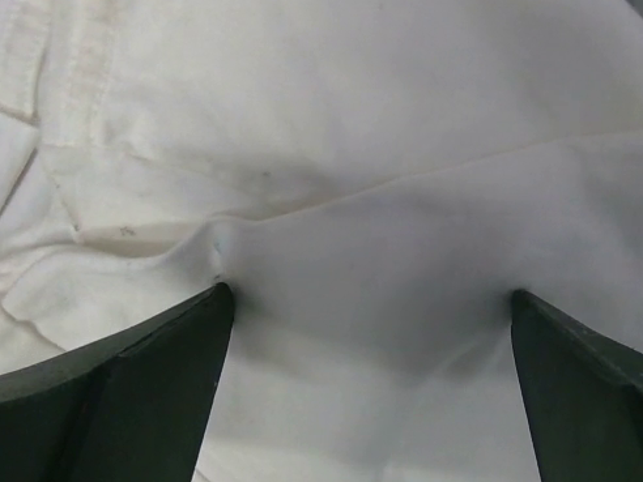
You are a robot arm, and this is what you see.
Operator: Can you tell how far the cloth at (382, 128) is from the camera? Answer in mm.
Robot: 131
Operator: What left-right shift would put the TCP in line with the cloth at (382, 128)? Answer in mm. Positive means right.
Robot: +4
